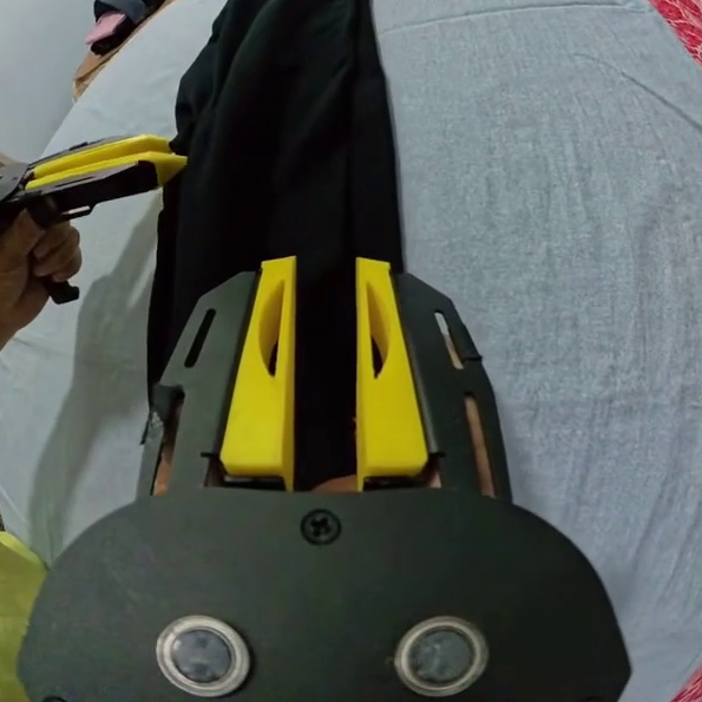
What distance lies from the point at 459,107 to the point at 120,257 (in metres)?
0.378

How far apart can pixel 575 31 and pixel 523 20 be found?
54mm

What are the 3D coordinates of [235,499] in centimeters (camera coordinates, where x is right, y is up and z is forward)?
(-2.0, -2.8, 5.5)

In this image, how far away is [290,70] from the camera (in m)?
0.231

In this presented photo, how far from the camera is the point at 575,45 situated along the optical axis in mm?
170

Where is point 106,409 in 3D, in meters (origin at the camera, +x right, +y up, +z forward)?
(-0.257, -0.076, 0.296)

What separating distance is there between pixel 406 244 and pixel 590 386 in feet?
0.499

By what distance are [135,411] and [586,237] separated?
402 millimetres

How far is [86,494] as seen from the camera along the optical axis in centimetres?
30.6

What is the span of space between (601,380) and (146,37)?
0.905 m

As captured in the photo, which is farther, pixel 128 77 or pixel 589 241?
pixel 128 77

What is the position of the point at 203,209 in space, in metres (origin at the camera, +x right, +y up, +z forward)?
(-0.122, 0.112, 0.234)

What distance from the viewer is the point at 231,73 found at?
0.780 ft

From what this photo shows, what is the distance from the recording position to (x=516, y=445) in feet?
0.619

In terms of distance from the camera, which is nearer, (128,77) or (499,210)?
(499,210)

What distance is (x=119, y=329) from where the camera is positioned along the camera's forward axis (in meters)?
0.296

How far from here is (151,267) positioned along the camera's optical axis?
0.286 meters

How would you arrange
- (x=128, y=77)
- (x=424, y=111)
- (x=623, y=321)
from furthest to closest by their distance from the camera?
(x=128, y=77) > (x=424, y=111) > (x=623, y=321)

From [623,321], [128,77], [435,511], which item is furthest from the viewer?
[128,77]

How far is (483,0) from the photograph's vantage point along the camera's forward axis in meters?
0.195

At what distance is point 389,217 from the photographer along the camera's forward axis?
0.208 metres

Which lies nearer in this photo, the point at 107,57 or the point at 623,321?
the point at 623,321

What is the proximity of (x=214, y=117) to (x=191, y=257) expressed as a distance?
0.471 feet
